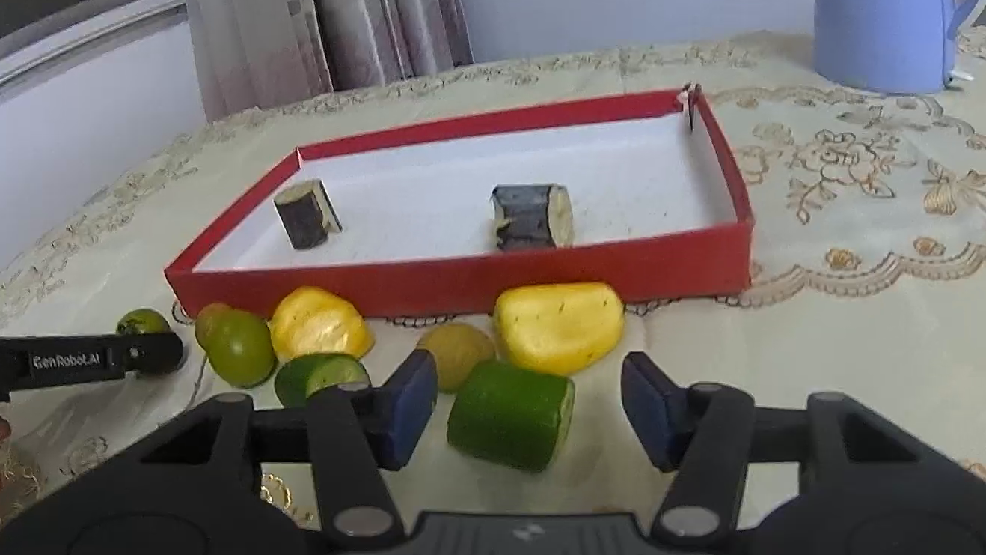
What gripper opening do I need for the cucumber slice at (509, 415)? Use a full sentence. -> From the image, the width of the cucumber slice at (509, 415) is estimated at 37 millimetres.
Order the yellow fruit at (313, 320) and the blue kettle by distance to the camera: which is closest? Use a full sentence. -> When the yellow fruit at (313, 320) and the blue kettle are compared by distance to the camera, the closer is the yellow fruit.
Could you estimate how far the cucumber slice at (509, 415) is from the camera? Use a full sentence. -> In this image, the depth of the cucumber slice at (509, 415) is roughly 164 millimetres.
